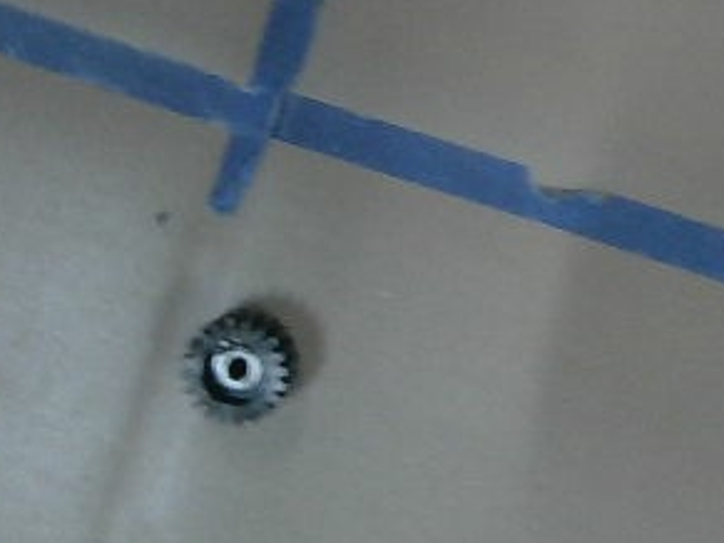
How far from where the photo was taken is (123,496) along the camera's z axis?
25.2cm

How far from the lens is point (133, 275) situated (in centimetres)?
24.4

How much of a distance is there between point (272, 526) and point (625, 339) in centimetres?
8.3

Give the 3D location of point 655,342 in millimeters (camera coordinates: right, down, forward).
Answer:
(59, 14, 230)

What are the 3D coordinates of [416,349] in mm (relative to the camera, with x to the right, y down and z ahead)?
(11, 16, 237)

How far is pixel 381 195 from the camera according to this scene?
0.233m

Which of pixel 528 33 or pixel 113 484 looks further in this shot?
pixel 113 484

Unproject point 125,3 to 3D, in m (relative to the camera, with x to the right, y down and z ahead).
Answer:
(-0.048, -0.054, 0.234)

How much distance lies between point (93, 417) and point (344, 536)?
2.28 inches

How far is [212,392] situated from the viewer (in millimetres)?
241

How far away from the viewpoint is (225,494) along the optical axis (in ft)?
0.816

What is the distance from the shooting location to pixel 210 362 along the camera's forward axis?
239 millimetres

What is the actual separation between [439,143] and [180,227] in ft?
0.184

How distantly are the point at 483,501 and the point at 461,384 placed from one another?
2.5 centimetres

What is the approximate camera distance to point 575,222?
8.99 inches

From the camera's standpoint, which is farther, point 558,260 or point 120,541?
point 120,541

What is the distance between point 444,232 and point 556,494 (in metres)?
0.058

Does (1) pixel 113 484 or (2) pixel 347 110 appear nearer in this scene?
(2) pixel 347 110

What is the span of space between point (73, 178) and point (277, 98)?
0.046m

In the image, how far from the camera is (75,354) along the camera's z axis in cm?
24.8

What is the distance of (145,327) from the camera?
0.804ft
